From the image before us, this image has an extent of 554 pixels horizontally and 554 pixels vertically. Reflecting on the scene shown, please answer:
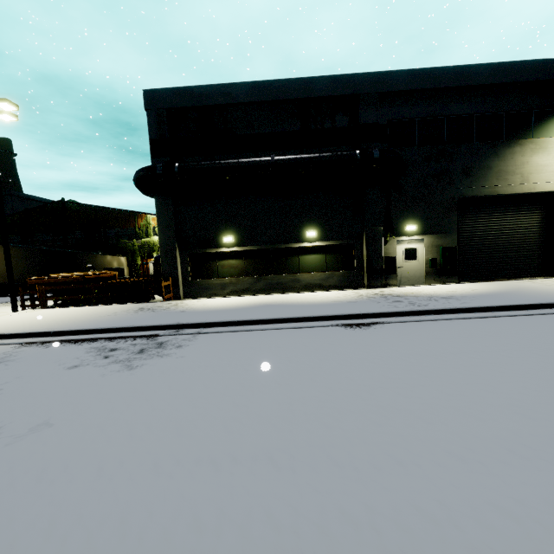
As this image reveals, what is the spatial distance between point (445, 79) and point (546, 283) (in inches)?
432

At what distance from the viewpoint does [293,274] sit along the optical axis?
15.1m

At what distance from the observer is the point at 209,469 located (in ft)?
9.73

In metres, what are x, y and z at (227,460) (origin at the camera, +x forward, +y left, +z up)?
(3.09, 0.56, -2.04)

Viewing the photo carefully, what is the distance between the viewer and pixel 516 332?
6789 millimetres

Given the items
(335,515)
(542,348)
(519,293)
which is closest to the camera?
(335,515)

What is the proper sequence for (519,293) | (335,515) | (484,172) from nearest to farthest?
1. (335,515)
2. (519,293)
3. (484,172)

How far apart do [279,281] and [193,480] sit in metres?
12.5

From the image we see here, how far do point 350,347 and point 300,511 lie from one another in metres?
4.33

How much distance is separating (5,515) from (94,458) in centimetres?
79

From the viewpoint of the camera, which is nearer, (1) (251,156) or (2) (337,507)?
(2) (337,507)

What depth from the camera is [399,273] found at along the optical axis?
15070 millimetres

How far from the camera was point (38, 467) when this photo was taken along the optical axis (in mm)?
3156

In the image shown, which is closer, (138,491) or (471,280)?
(138,491)

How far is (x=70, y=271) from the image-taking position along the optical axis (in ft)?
78.0

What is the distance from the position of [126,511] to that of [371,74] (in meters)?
18.0

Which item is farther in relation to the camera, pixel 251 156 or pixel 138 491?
pixel 251 156

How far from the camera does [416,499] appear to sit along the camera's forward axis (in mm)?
2469

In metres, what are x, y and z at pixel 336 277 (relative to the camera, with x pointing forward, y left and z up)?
(15.09, -3.23, -0.02)

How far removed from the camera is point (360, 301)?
1075 cm

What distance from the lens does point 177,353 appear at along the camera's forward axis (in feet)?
22.3

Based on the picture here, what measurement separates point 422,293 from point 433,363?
7.11 meters

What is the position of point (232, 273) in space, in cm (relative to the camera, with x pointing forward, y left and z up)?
(1530, 246, 22)
